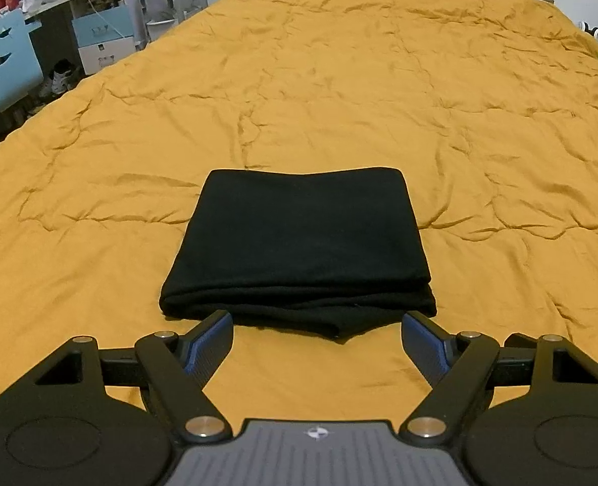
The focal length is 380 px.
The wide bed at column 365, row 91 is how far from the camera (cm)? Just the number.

65.8

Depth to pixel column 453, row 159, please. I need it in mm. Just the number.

493

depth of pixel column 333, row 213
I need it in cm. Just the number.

36.7

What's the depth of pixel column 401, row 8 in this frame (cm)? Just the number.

108.7

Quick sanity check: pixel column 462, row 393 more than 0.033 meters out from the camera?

yes

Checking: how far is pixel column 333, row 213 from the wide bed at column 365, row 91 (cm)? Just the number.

39.6

